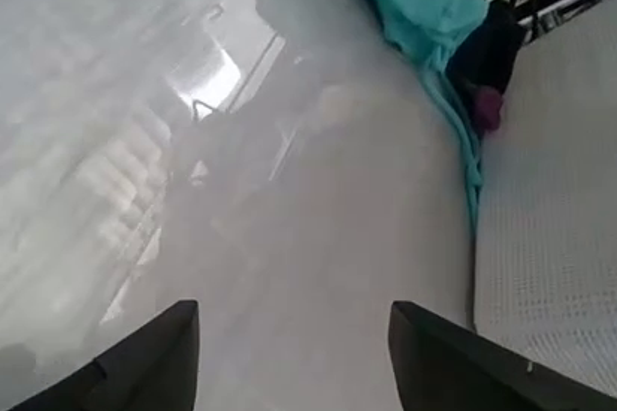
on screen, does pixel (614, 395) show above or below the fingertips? below
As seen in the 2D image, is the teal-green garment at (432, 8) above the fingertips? yes
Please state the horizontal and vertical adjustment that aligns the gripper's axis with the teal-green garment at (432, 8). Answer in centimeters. 11.3 cm to the right, 9.4 cm up
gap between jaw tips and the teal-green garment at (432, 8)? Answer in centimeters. 31.0 cm
